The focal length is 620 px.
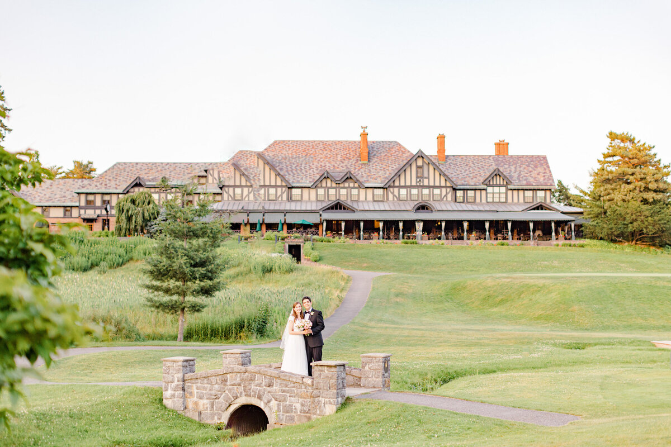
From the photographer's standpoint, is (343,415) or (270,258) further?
(270,258)

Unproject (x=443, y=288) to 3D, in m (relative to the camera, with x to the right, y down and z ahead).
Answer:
(6.27, 3.76, 36.19)

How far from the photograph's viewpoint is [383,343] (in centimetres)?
2319

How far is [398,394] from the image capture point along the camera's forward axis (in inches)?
508

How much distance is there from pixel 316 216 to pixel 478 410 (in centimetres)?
4897

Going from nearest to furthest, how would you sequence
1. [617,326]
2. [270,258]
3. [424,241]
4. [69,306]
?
[69,306], [617,326], [270,258], [424,241]

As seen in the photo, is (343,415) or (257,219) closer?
(343,415)

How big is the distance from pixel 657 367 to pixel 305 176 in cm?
5054

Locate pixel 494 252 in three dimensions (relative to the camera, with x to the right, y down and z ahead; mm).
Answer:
(12377, 2248, 48500)

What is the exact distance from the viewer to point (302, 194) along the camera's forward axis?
63344 mm

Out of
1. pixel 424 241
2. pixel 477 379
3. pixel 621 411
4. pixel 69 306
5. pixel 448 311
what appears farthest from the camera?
pixel 424 241

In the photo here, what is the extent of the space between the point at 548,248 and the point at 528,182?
1661 cm

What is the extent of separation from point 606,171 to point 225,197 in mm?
39503

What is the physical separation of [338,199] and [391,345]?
40325 millimetres

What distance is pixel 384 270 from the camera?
4434 cm

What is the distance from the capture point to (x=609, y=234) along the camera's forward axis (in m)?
57.1

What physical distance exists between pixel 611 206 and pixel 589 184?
39.6ft

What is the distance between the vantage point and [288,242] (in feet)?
160

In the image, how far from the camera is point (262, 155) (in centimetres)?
6316

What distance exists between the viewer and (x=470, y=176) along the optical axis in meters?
65.2

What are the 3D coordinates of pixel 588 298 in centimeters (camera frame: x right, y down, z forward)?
(1193, 355, 2928)

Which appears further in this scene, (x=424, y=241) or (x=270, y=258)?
(x=424, y=241)

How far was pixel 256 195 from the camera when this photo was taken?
6241 centimetres
